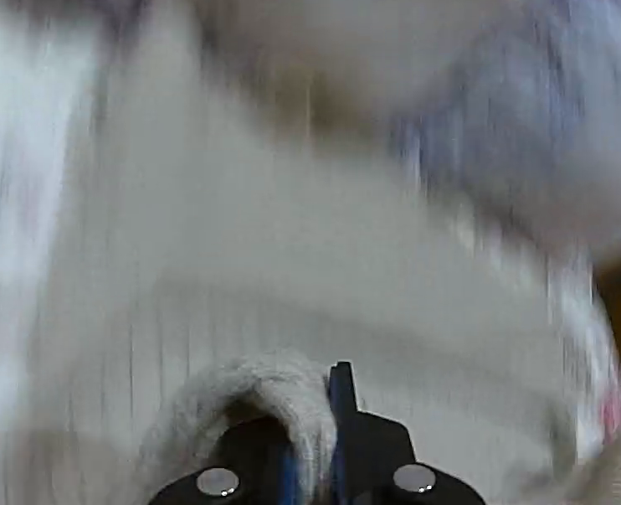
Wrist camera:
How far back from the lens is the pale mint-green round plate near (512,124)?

No pale mint-green round plate in view, so I can't say.

Do you think the spot at (382,218) or the beige ribbed knit garment near (319,253) is closer to the camera?

The beige ribbed knit garment near (319,253) is in front.

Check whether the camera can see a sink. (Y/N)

N.

which is deeper the spot at (117,231) or the spot at (361,429)

Looks like the spot at (117,231).

